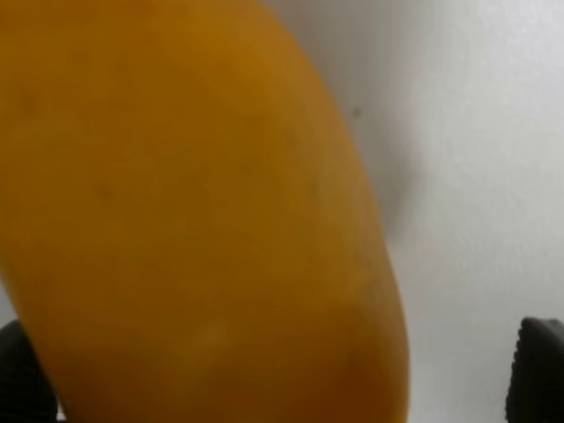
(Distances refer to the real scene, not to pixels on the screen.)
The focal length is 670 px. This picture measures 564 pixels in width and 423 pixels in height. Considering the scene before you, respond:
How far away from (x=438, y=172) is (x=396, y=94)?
0.074 ft

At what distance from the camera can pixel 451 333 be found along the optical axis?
0.577ft

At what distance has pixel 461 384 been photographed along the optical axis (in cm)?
18.7

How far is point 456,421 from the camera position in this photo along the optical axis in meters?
0.195

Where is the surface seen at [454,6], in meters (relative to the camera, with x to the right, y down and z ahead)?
(0.033, -0.039, 0.128)

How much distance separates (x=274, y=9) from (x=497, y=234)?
0.076 m

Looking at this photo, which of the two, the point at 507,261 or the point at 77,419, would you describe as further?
the point at 507,261

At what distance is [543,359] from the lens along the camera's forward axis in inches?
4.11

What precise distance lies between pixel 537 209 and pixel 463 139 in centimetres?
2.8

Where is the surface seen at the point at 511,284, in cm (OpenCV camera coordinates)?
(5.7, 1.8, 16.9)

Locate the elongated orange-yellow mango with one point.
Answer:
(171,214)

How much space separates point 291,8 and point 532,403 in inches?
3.11

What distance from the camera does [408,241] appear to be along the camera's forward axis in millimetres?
159

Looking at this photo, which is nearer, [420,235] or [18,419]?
[18,419]

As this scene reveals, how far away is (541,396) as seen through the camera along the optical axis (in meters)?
0.102

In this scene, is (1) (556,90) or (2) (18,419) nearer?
(2) (18,419)

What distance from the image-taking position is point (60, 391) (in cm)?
10.1

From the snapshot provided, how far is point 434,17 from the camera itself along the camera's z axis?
0.421ft
